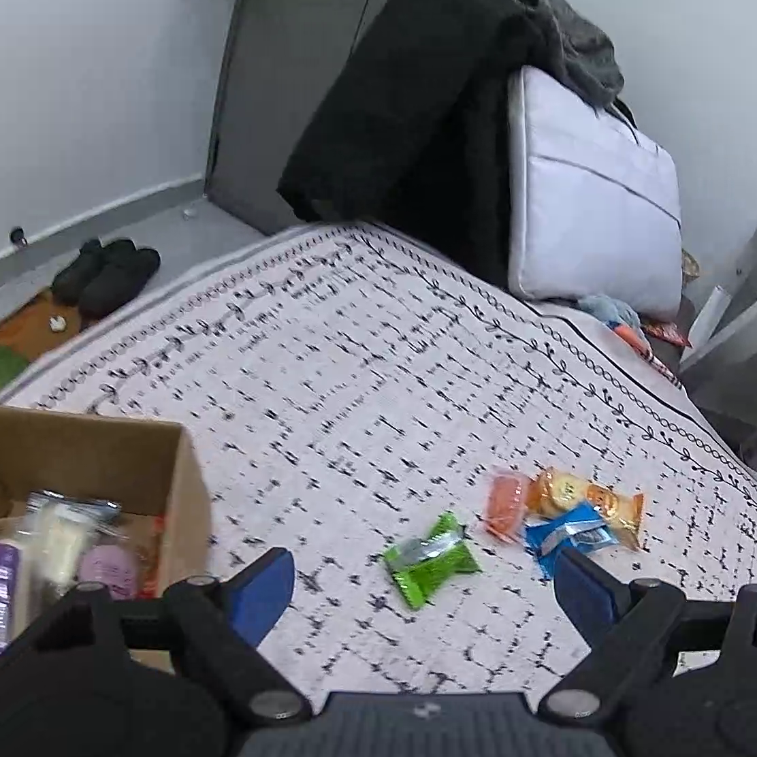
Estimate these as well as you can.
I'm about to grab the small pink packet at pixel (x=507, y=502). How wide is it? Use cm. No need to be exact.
Probably around 3 cm.
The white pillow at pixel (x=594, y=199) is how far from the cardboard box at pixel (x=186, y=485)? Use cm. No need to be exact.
It's about 53 cm.
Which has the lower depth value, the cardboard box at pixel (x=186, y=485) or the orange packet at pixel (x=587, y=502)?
The cardboard box is in front.
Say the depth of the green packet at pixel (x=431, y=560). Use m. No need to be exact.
About 0.31 m.
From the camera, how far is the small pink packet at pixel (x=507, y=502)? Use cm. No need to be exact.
I'd estimate 36 cm.
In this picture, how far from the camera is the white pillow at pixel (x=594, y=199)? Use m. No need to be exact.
The camera is 0.53 m from the white pillow at pixel (x=594, y=199).
